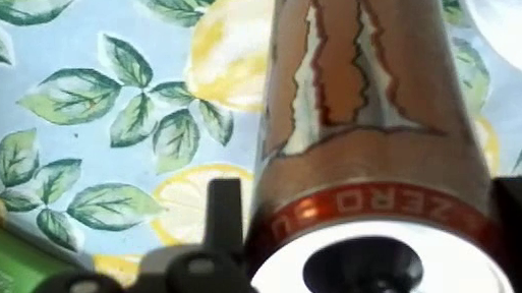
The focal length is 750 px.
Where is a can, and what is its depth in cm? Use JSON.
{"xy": [373, 171], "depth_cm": 14.2}
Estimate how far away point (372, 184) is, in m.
0.14
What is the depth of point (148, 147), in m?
0.40
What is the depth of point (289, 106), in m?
0.17
